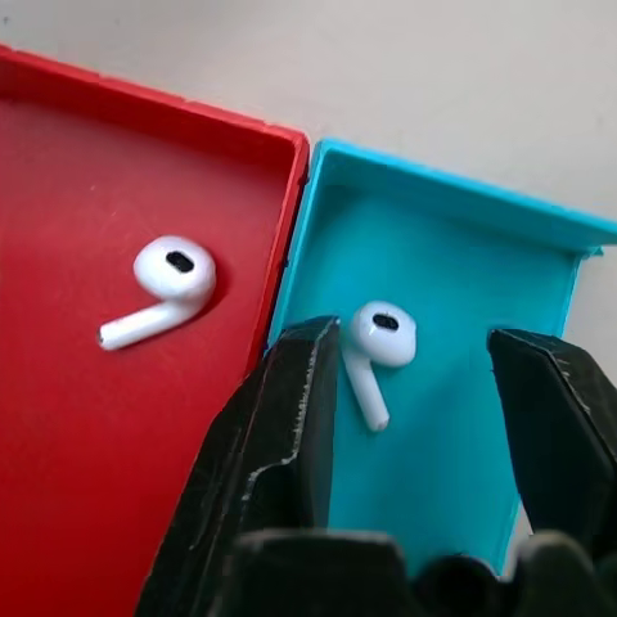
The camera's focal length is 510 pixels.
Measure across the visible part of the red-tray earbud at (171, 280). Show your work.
True size ≈ 2.6 cm
Edge pixels: (140, 341), (191, 242)
Size in the image = √((191 − 140)² + (341 − 242)²) = 111 px
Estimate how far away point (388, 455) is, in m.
0.116
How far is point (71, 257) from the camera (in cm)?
11.3
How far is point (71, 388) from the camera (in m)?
0.115
